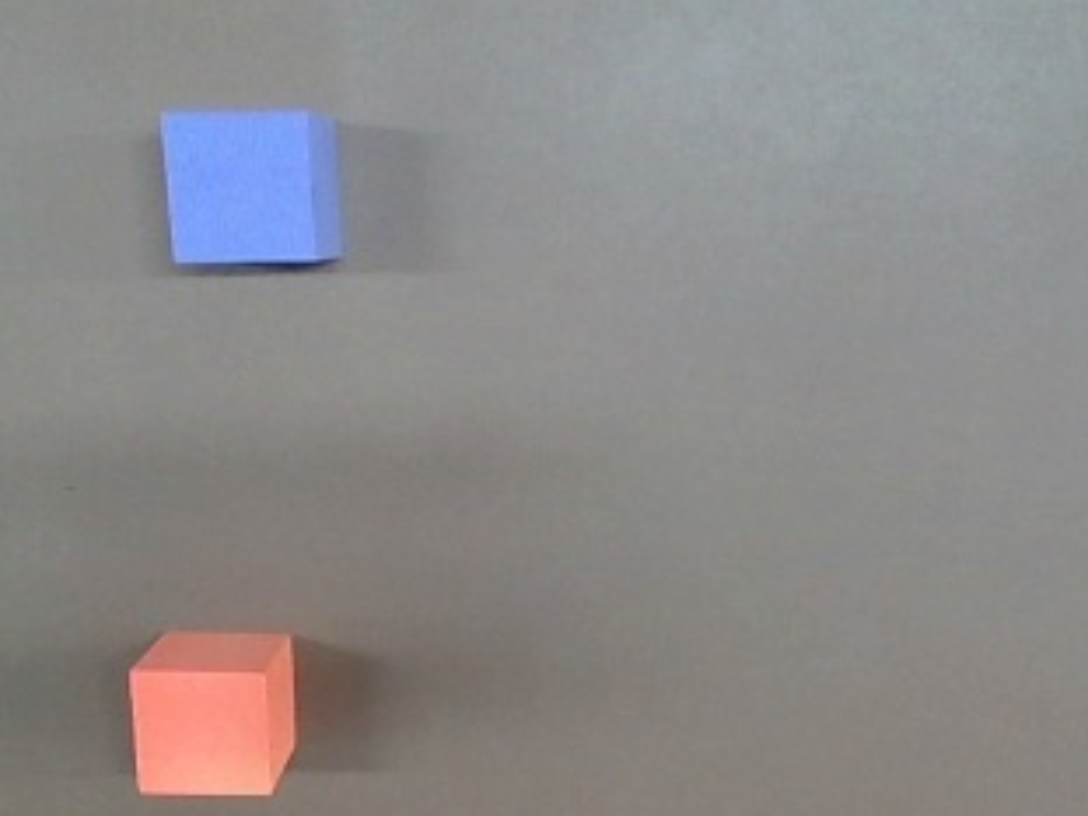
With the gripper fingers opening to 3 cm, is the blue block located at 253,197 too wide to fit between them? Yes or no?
yes
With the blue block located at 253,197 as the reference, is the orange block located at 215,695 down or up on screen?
down
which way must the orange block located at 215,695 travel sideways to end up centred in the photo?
right
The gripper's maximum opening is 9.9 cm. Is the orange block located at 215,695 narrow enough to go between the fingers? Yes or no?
yes
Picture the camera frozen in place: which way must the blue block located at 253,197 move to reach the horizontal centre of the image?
right
